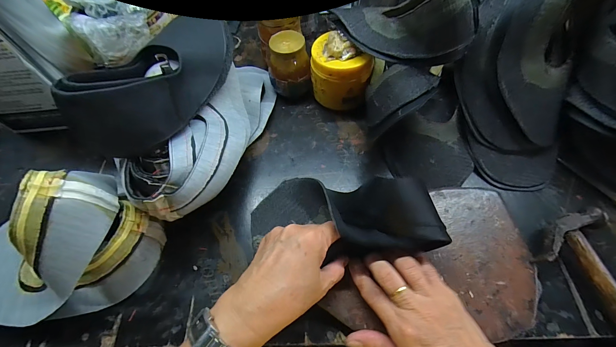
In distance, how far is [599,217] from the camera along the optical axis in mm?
319

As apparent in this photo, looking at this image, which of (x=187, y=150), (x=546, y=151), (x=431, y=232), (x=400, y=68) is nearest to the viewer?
(x=431, y=232)

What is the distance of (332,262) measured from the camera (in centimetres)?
28.1

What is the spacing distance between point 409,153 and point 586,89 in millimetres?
231

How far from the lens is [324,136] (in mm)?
426

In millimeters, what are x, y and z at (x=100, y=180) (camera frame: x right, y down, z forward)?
(-229, 8, 297)

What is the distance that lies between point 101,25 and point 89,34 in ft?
0.074

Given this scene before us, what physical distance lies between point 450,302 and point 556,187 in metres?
0.259

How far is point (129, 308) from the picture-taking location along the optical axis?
1.043 feet

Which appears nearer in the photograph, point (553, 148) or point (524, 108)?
point (524, 108)

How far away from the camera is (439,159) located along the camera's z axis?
371mm

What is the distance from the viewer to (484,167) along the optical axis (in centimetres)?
37.7

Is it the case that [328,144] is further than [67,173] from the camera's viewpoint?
Yes

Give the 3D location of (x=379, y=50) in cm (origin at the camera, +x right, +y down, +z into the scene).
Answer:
(9.4, -16.3, 35.5)

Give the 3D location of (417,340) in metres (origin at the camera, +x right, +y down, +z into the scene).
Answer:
(0.094, 0.144, 0.232)

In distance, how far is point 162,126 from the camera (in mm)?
292

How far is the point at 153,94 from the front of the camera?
28.1 cm

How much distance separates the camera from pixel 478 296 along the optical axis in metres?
0.293

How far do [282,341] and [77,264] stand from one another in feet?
0.739

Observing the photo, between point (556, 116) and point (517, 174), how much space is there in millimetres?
93

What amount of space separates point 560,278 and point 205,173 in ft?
1.412

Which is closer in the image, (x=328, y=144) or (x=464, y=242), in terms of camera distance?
(x=464, y=242)

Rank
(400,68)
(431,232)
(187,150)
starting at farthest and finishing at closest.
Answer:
(400,68) > (187,150) > (431,232)
